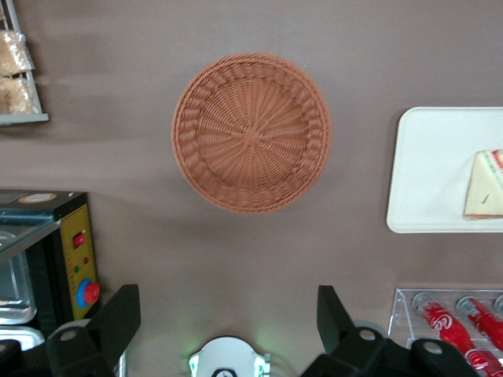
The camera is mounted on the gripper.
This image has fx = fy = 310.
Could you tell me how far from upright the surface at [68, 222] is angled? 1°
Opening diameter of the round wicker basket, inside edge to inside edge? 27.4 centimetres
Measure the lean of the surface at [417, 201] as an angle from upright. 90°
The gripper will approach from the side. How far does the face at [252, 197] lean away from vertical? 41°
